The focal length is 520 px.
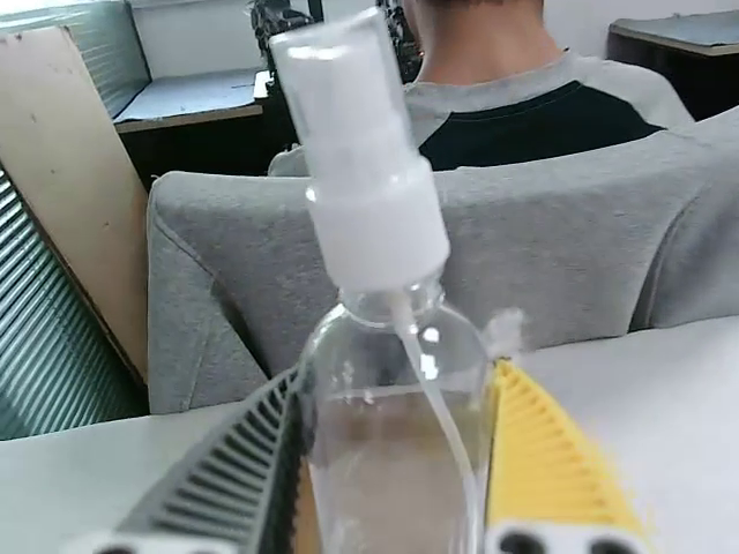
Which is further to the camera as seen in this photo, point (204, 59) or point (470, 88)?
point (204, 59)

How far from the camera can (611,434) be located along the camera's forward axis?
380 millimetres

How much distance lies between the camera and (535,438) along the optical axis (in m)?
0.099

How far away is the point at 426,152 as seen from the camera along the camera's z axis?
1.496 ft

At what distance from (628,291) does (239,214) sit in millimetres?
322

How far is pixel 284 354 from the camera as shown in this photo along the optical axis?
45.0cm

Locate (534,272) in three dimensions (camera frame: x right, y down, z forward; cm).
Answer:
(13.0, -0.5, 41.5)

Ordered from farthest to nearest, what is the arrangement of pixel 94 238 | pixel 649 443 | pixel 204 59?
pixel 204 59 → pixel 94 238 → pixel 649 443

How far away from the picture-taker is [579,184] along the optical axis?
38.2 cm

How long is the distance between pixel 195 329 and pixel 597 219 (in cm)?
32.7

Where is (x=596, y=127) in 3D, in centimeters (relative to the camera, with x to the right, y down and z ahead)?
(19.0, -12.8, 44.0)

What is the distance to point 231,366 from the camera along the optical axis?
17.51 inches

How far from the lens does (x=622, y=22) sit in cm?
201.9

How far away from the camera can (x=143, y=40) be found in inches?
84.58

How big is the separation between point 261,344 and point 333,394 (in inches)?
13.94

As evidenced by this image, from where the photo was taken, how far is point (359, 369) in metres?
0.101

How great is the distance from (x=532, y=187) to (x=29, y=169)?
897 mm

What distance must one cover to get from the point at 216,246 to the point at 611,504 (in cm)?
35.8

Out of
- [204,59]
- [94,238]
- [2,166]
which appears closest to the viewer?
[2,166]

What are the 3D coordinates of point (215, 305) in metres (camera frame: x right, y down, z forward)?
(-0.126, 0.021, 0.422)

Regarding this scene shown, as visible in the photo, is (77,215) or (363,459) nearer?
(363,459)

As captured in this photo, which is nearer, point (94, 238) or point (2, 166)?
point (2, 166)
